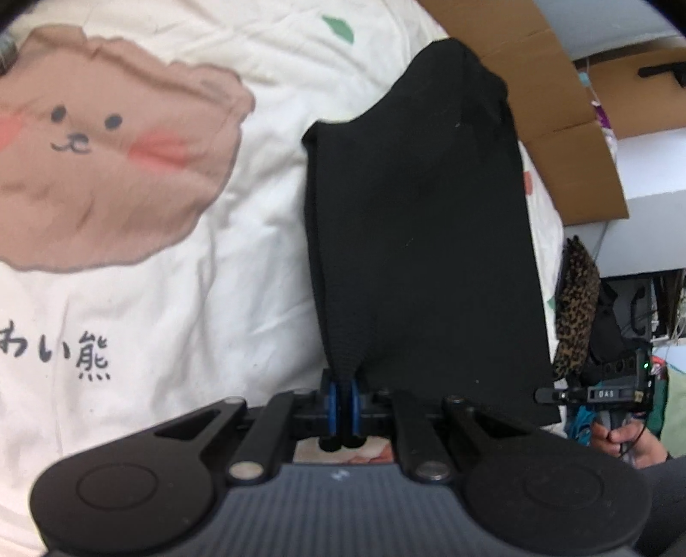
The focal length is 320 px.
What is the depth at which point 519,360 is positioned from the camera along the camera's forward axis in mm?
319

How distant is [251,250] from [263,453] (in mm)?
144

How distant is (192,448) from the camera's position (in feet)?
0.202

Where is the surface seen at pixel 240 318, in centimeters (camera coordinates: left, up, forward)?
(6.2, -1.0, 18.1)

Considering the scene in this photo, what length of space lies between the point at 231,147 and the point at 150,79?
79 mm

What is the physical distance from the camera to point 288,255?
202 mm

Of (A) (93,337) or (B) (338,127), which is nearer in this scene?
(A) (93,337)

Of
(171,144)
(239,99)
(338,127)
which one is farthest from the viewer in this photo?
(338,127)

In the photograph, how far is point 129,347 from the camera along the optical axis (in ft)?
0.446

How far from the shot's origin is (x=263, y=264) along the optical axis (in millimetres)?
191

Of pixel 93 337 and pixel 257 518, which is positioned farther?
pixel 93 337

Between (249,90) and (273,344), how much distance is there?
0.181 m

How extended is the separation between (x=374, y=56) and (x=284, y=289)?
280mm

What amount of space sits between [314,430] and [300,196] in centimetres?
16.1

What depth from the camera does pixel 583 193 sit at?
53.7 centimetres

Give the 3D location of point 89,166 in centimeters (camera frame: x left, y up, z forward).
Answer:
(14.1, 7.5, 11.9)

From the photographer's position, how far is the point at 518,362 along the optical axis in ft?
1.044

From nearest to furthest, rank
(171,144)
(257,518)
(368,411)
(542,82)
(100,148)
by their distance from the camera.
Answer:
(257,518) < (368,411) < (100,148) < (171,144) < (542,82)

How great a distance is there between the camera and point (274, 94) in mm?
195

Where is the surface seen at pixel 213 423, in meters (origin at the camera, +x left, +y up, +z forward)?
(0.036, -0.034, 0.077)

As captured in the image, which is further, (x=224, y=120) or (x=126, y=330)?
(x=224, y=120)

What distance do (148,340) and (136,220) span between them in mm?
66

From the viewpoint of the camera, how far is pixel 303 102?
0.211 meters
